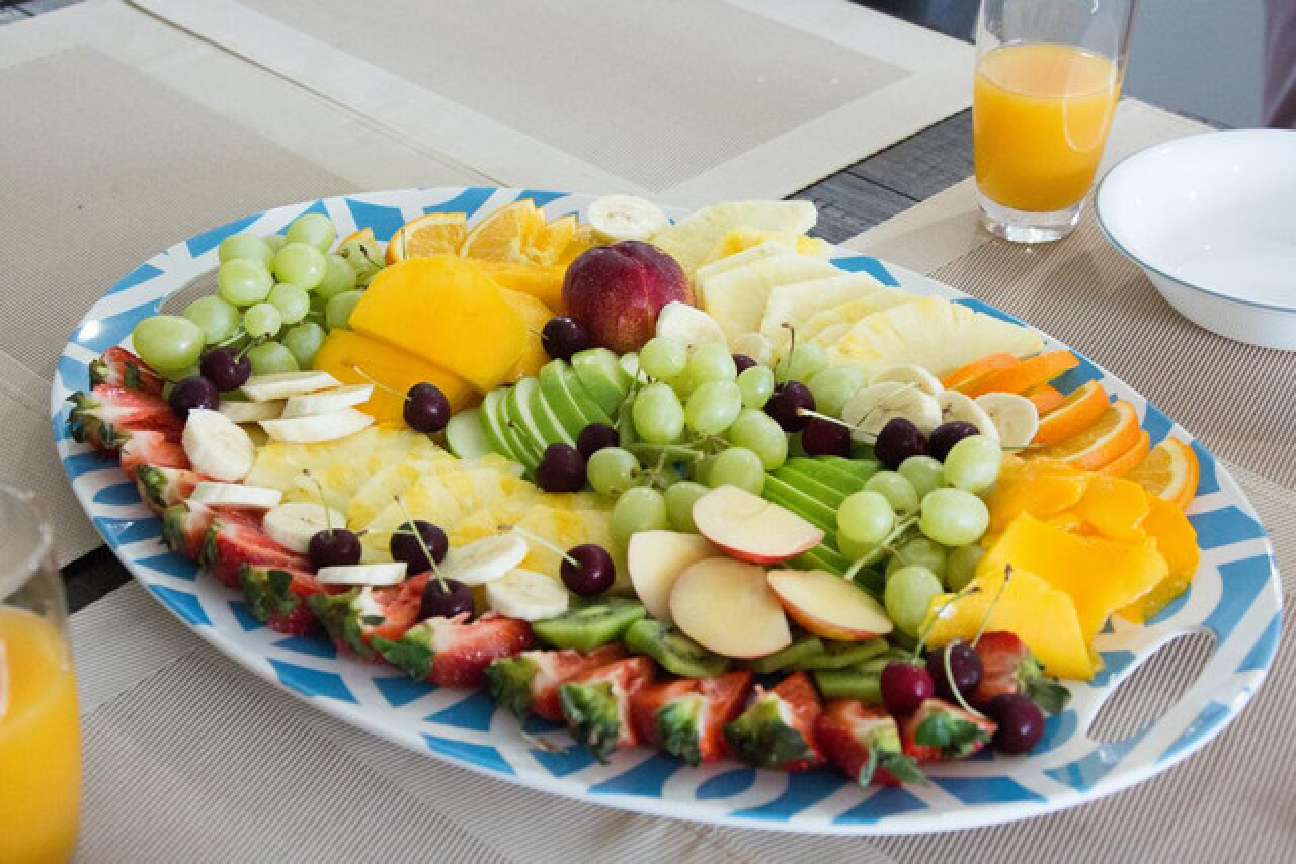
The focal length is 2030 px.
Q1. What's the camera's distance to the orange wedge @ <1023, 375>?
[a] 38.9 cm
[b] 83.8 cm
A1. b

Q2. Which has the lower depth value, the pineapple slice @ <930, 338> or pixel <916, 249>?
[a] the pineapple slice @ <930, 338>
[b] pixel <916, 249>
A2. a

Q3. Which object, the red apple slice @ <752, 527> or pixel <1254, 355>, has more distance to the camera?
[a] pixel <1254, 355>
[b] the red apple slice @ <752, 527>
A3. a

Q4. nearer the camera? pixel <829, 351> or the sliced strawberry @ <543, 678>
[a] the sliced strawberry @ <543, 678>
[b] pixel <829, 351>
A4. a

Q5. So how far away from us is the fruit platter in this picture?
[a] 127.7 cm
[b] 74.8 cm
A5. b

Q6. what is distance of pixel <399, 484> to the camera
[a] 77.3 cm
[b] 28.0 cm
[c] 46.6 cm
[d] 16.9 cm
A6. a

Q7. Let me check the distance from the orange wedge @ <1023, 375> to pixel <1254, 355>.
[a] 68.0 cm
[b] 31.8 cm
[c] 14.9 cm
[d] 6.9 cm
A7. c

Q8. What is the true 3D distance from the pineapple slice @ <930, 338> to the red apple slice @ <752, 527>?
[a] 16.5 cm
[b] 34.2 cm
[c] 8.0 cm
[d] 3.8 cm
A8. a

